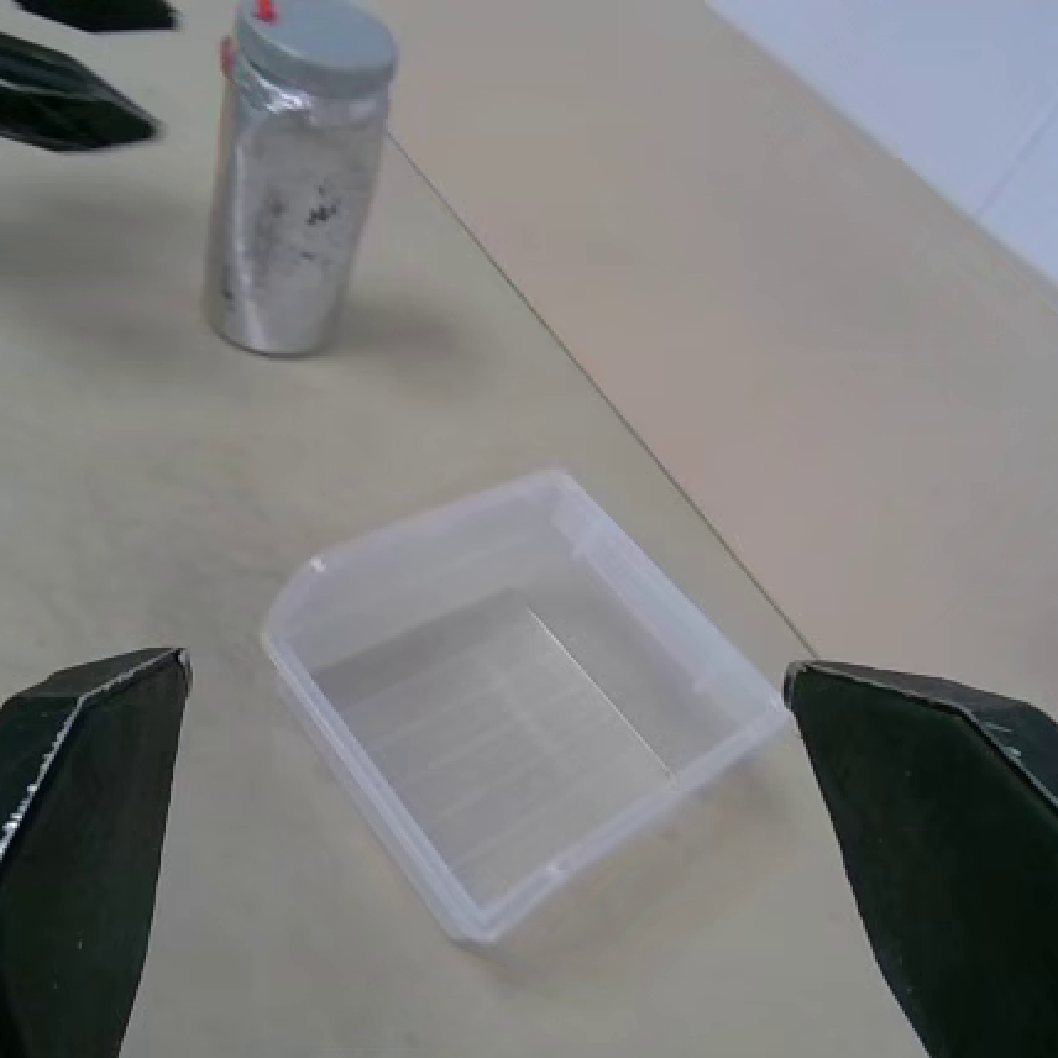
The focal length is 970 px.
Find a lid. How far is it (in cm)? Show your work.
Location: (325, 48)
Opposite edges: (238, 48), (394, 48)
Size in the image = 394 - 238 = 156 px
True size ≈ 4.9 cm
Distance from the camera = focal length · true size / size in the image = 970 · 4.9 / 156 = 30.5 cm
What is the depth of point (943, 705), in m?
0.077
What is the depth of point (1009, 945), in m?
0.069
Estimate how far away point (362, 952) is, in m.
0.243
